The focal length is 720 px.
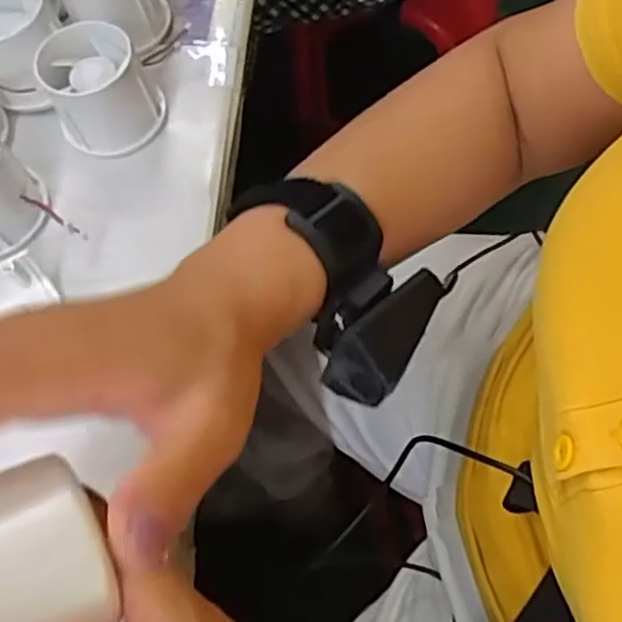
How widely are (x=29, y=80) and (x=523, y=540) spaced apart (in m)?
0.361

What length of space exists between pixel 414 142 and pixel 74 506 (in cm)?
21.5

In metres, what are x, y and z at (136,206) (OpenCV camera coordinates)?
(-0.095, -0.058, 0.401)

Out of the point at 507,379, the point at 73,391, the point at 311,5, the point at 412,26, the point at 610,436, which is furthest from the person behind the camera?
the point at 412,26

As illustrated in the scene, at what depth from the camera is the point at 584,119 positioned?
333 millimetres

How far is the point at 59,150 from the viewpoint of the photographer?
41.2cm

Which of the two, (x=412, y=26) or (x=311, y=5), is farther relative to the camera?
(x=412, y=26)

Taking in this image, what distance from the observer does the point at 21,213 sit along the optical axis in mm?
387

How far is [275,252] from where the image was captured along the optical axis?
0.277 metres

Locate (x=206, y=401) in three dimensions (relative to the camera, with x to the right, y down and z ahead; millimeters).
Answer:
(-30, 27, 220)

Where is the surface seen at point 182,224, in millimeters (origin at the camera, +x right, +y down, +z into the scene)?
(-69, -48, 398)

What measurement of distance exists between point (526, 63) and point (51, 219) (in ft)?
0.839

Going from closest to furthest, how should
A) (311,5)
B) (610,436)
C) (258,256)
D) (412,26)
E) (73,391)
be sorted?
(73,391)
(610,436)
(258,256)
(311,5)
(412,26)

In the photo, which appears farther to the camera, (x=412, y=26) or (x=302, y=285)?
(x=412, y=26)

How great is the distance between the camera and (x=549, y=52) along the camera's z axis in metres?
0.324

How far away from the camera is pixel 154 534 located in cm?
18.2

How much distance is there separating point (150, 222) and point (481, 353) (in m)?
0.233

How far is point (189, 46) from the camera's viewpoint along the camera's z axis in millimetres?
438

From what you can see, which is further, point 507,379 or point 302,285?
point 507,379

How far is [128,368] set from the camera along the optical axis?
8.57 inches

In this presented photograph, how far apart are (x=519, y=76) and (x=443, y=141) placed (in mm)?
47

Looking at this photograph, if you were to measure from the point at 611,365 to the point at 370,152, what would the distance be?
0.503 ft

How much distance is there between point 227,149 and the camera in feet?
1.365
